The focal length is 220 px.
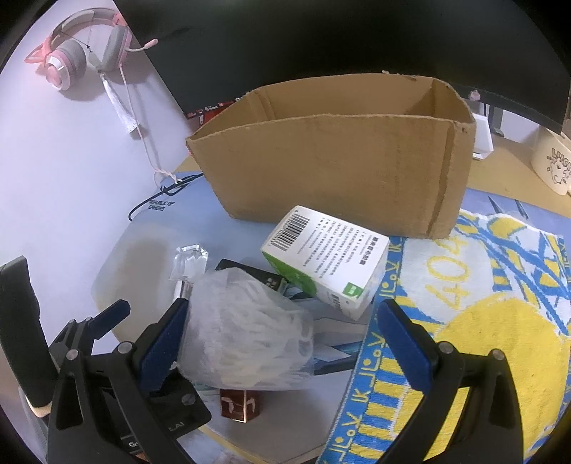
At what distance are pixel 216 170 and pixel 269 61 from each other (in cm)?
16.8

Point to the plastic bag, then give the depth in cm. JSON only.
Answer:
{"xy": [246, 336], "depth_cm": 9.7}

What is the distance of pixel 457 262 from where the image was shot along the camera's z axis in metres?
0.142

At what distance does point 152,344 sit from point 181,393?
4.1 cm

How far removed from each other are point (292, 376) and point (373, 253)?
0.286 feet

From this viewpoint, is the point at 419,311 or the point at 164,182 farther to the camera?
the point at 164,182

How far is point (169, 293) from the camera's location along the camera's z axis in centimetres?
21.3

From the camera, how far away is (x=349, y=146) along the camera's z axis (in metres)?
0.117

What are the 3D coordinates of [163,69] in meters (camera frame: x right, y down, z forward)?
(-0.198, -0.274, 0.239)

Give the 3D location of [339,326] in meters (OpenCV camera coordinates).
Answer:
(0.040, 0.065, 0.149)

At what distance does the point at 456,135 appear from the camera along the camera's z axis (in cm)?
7.9

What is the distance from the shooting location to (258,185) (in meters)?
0.178

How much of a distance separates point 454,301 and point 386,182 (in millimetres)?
106

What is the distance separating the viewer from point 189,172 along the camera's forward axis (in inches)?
14.93

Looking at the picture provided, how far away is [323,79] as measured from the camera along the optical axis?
0.207 metres

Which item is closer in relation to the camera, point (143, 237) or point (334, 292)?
point (334, 292)

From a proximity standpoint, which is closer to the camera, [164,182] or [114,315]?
[114,315]

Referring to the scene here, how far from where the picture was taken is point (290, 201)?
0.181 meters
